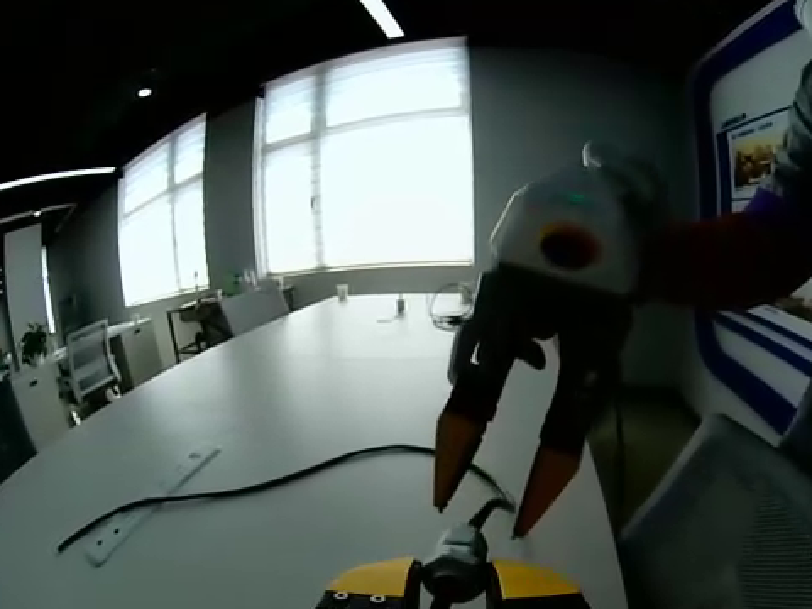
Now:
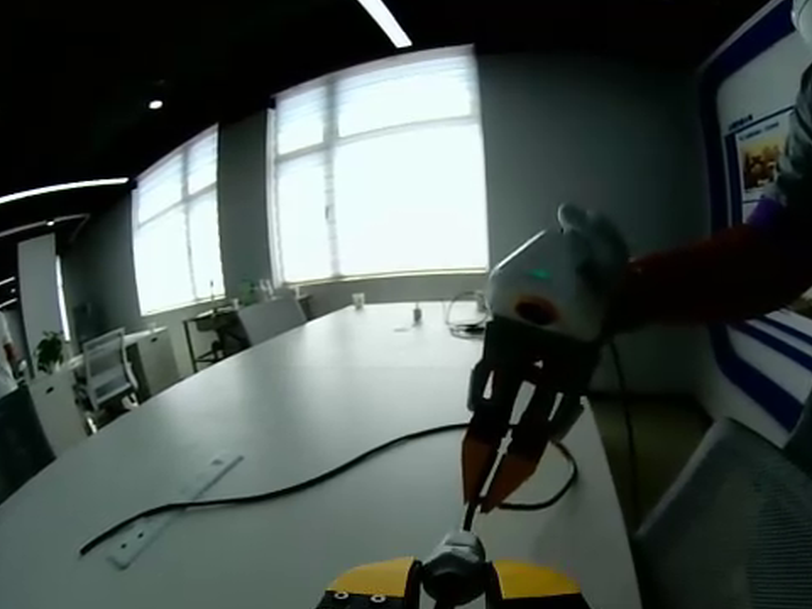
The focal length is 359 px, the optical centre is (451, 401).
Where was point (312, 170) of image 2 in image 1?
[298, 159]
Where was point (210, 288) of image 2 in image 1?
[194, 279]
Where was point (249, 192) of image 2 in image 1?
[235, 181]
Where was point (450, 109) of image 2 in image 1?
[440, 100]
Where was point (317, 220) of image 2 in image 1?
[302, 210]
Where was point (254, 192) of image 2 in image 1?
[240, 181]
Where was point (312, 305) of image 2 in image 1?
[295, 296]
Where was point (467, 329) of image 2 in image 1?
[451, 320]
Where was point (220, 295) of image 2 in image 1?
[204, 285]
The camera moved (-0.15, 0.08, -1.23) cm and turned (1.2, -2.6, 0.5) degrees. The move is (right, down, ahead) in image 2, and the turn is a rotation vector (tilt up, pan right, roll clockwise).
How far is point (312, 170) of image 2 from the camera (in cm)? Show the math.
Match in image 1: (298, 159)
Lens distortion: too large to triangulate
Depth by eye ≈ 231.1 cm
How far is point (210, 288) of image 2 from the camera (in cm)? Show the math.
Match in image 1: (194, 279)
Lens distortion: too large to triangulate
Depth by eye ≈ 296.8 cm
